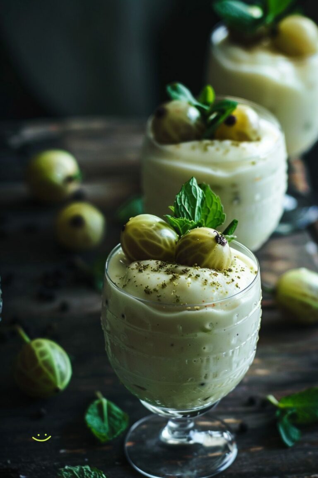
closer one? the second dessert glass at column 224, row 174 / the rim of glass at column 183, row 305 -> the rim of glass
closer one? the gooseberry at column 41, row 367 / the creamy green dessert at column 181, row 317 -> the creamy green dessert
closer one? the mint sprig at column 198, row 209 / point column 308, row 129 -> the mint sprig at column 198, row 209
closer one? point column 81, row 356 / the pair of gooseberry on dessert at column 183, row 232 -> the pair of gooseberry on dessert at column 183, row 232
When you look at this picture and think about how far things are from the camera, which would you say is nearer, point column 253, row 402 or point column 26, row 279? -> Point column 253, row 402 is in front.
